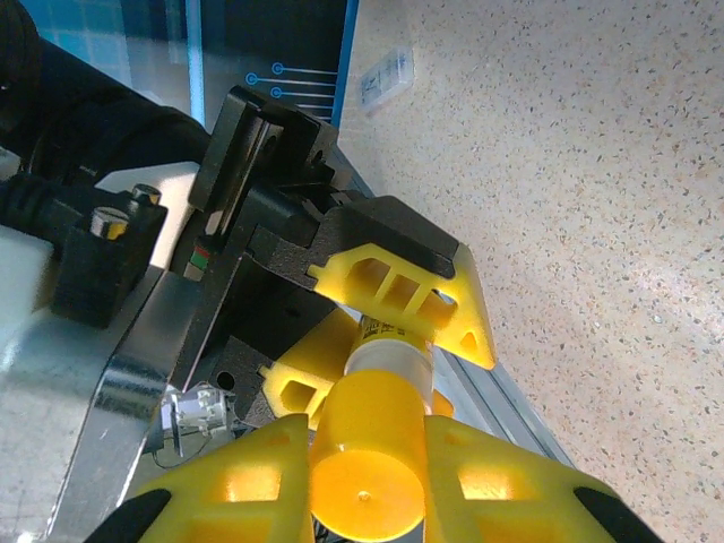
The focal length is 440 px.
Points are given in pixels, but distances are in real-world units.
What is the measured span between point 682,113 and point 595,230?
0.080 m

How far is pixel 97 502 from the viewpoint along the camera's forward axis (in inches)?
2.89

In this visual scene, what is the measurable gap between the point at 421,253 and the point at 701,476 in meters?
0.235

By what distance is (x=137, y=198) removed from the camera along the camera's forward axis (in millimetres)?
77

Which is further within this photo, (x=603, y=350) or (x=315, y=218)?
(x=603, y=350)

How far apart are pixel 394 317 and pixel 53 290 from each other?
8.3 centimetres

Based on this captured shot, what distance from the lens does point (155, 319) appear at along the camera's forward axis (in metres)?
0.078

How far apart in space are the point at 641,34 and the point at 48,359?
311mm

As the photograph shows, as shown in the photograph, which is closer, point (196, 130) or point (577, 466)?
point (196, 130)

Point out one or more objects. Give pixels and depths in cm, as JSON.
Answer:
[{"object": "round yellow plastic cap", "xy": [368, 475], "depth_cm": 8.3}]

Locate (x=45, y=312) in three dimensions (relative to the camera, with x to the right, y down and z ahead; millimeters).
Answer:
(-47, 5, 65)

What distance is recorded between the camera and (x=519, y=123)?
1.115 feet

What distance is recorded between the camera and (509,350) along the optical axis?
37.2 centimetres

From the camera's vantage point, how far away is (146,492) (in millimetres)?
63

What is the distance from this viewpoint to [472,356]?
134 millimetres

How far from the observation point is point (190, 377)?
13.4cm

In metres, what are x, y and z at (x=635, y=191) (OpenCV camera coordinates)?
(0.160, -0.050, 0.259)

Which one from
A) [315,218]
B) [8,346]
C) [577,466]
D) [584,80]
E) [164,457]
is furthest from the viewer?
[164,457]
